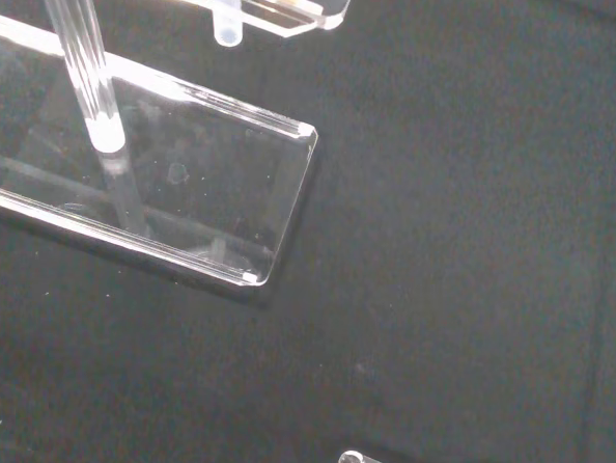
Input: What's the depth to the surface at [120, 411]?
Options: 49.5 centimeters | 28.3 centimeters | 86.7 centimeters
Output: 28.3 centimeters
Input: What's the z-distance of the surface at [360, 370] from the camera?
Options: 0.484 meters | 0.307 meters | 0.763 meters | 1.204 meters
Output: 0.307 meters
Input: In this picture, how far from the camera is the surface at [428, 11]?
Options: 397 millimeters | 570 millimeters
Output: 397 millimeters
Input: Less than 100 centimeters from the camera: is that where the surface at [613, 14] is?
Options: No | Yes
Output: Yes
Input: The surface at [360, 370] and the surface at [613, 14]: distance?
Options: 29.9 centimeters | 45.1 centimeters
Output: 29.9 centimeters
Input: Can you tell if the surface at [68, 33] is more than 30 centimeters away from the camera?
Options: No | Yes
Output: No
